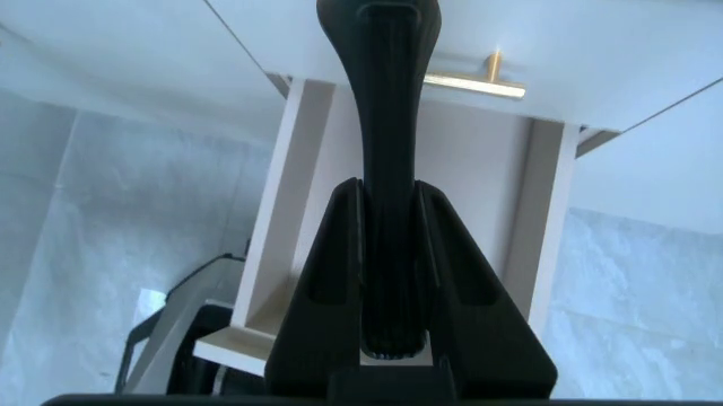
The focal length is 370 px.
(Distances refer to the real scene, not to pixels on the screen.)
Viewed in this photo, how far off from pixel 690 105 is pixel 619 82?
0.277 feet

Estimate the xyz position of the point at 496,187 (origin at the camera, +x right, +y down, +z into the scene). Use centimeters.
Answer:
(21.2, -2.3, 57.2)

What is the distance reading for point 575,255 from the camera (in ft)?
2.986

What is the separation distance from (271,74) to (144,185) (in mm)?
836

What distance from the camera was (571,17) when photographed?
25.7cm

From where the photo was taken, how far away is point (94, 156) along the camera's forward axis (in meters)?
1.113

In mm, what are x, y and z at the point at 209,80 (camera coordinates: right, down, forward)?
(-210, -171, 515)

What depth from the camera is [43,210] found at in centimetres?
106.8

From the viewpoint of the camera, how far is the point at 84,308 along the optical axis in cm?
109.4

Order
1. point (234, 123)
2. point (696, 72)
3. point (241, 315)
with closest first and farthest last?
point (696, 72)
point (241, 315)
point (234, 123)

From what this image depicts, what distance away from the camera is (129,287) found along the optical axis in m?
1.080

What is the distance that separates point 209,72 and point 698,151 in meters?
0.627

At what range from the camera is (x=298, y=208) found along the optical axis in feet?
1.832

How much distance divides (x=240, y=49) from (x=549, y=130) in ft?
1.298

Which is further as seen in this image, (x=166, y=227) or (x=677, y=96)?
(x=166, y=227)

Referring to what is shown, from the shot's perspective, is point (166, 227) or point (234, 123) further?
point (166, 227)

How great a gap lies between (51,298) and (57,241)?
0.171 m

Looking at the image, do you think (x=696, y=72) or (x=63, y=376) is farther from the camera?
(x=63, y=376)

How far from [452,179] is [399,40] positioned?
478 mm

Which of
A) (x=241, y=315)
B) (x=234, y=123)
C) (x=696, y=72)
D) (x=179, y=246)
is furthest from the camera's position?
(x=179, y=246)

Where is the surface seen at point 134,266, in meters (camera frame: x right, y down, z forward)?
(-0.662, 0.189, 1.081)

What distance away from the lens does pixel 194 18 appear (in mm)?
344

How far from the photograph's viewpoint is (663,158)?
496 millimetres
